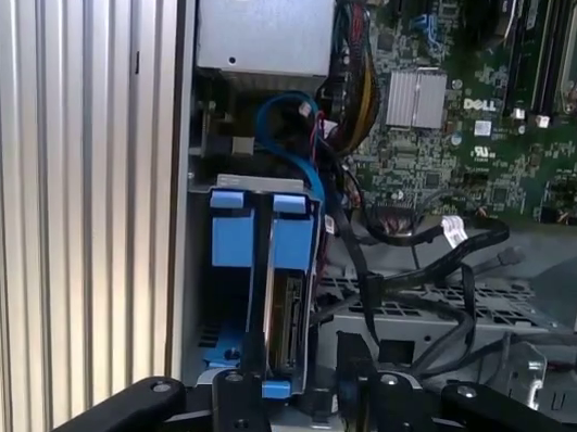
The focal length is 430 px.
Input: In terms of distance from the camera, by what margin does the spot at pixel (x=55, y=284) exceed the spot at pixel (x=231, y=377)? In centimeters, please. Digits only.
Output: 28
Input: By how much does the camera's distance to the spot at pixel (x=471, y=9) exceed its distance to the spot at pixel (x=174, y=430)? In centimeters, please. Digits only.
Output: 21
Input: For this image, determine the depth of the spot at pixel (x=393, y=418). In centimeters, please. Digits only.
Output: 9
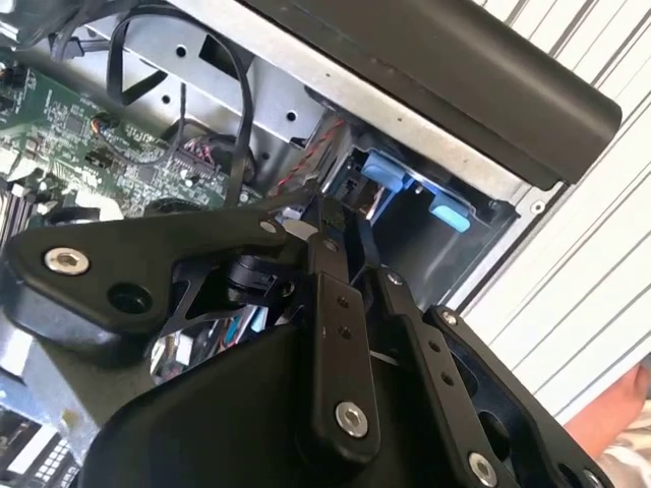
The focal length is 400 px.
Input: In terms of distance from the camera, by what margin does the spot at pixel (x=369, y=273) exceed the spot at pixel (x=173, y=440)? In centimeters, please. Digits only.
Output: 6
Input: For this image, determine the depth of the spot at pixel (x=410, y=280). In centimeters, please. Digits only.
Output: 22
